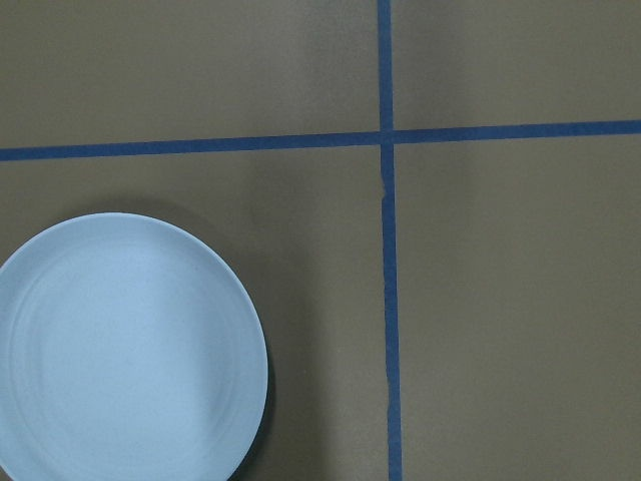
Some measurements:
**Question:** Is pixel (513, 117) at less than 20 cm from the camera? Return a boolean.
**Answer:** false

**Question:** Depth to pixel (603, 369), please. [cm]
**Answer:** 34.1

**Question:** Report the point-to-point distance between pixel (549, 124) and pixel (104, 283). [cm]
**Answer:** 36.0

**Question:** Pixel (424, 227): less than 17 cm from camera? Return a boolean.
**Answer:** false

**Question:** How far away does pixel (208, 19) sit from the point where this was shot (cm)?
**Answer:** 36.2

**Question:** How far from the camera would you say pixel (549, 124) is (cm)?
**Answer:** 34.4

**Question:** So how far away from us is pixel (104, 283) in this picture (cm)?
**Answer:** 36.3

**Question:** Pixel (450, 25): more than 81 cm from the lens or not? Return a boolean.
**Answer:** false

